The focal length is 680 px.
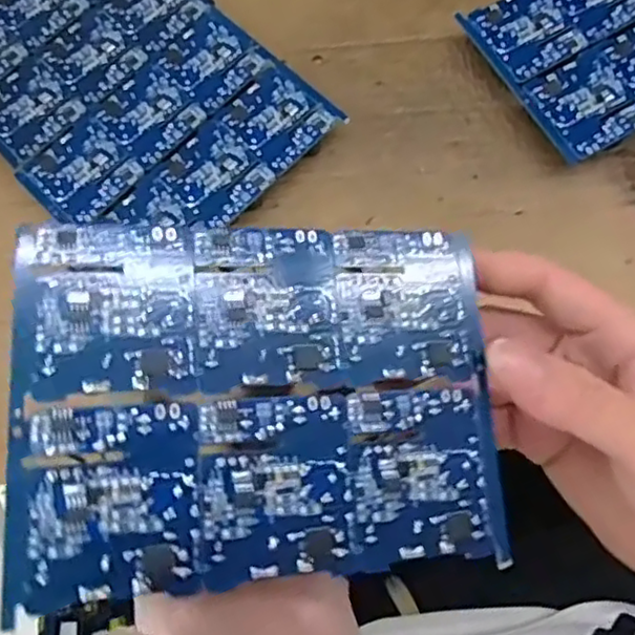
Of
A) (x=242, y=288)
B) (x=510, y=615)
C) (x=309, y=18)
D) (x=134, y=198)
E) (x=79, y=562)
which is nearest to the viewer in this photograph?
(x=79, y=562)

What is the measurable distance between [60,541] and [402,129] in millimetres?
252

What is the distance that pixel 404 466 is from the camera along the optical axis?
7.76 inches

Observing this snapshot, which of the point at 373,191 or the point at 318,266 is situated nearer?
the point at 318,266

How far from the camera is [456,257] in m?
0.21

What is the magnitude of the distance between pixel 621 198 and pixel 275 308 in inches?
8.55

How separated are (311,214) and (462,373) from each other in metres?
0.15

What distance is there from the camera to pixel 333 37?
354 mm

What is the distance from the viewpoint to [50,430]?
170 mm

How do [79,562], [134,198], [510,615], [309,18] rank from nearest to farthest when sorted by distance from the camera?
[79,562] → [134,198] → [309,18] → [510,615]

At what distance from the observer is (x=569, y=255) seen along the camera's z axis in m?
0.33

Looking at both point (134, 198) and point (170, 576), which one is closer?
point (170, 576)

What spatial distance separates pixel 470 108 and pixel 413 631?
1.045 ft

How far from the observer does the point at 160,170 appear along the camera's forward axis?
32.2 centimetres

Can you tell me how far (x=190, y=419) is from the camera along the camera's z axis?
0.593 ft

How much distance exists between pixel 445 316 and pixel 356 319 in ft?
0.10

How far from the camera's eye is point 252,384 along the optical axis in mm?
187

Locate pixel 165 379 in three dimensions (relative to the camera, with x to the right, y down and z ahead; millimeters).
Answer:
(-41, 16, 181)

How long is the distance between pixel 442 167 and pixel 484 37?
6.9 cm

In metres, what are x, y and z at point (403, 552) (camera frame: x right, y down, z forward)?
(0.023, 0.064, 0.194)

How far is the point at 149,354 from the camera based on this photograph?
180mm

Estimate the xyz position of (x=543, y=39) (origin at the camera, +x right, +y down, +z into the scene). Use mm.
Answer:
(113, -140, 331)
